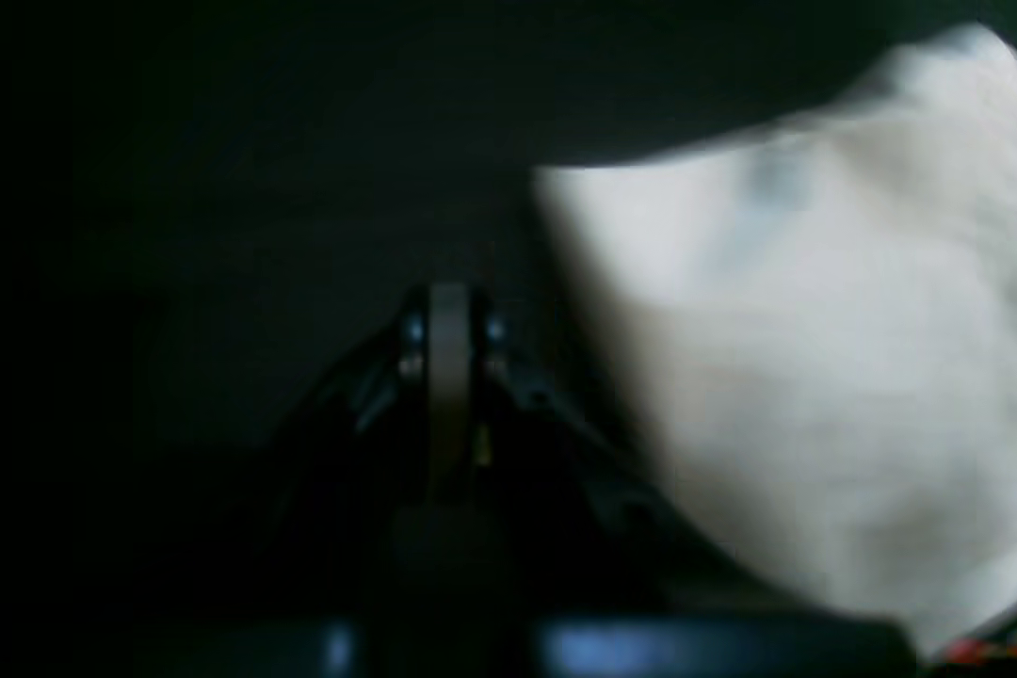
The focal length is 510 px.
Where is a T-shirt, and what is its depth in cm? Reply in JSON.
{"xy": [820, 359], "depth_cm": 18.4}
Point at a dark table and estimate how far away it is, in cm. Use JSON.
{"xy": [210, 189], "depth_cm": 17.0}
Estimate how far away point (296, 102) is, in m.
0.170
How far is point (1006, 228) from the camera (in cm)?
18.7
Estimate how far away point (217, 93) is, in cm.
16.8
